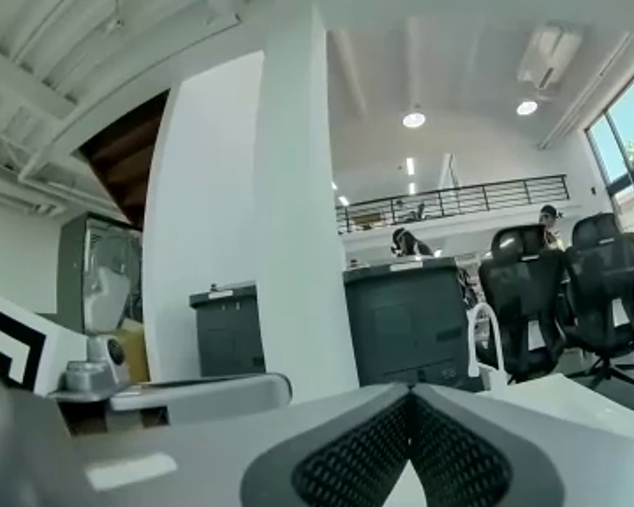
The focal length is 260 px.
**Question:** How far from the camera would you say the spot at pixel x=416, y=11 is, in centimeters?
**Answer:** 101.6 cm.

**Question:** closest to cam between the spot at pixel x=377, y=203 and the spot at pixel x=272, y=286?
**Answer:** The spot at pixel x=272, y=286.

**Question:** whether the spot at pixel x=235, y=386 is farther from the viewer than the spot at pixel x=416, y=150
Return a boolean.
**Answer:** False

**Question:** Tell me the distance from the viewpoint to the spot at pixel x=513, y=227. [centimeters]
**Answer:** 102.0 cm.

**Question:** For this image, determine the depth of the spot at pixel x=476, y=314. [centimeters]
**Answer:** 58.4 cm.

